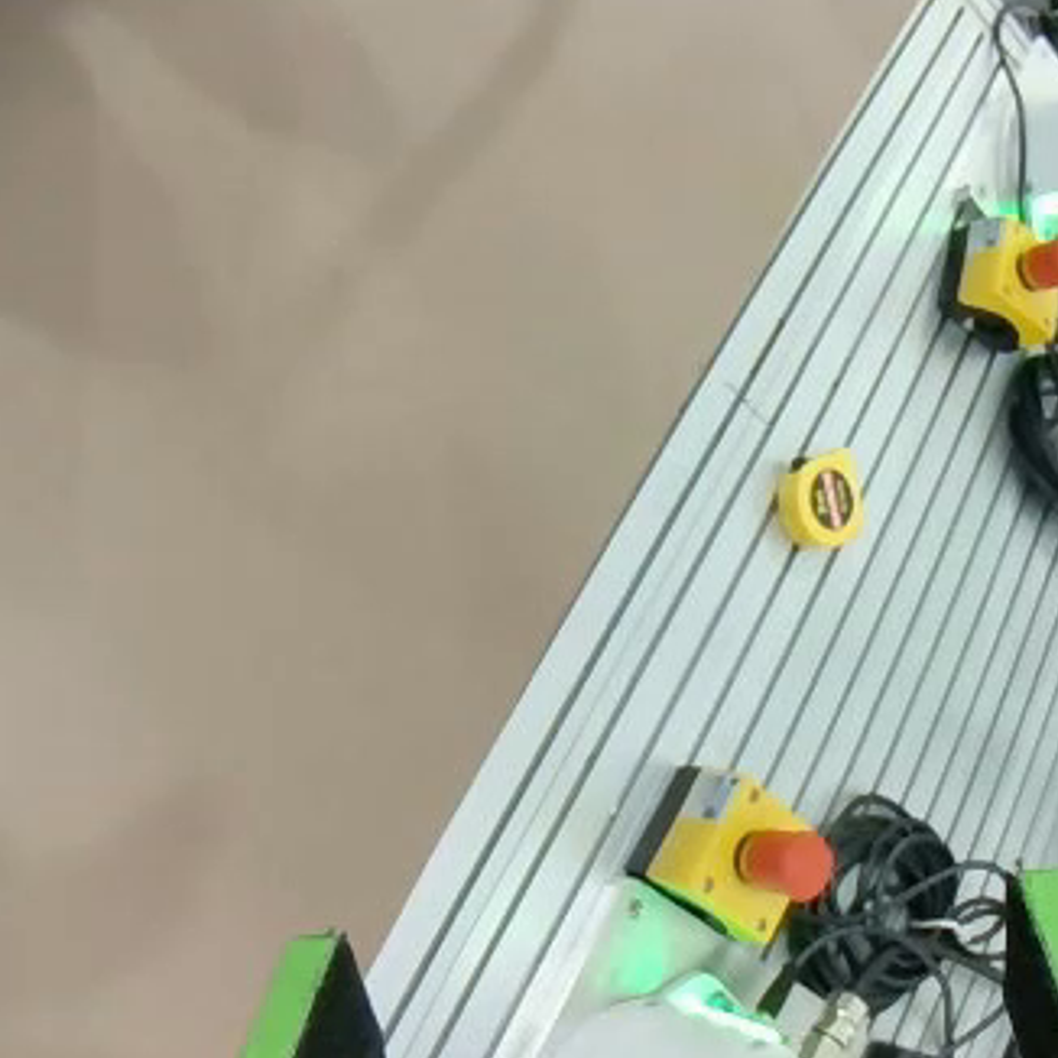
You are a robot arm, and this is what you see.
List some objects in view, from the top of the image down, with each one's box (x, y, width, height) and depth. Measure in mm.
yellow tape measure: [776, 451, 87, 97], 746 mm
black cable bundle: [779, 795, 227, 221], 759 mm

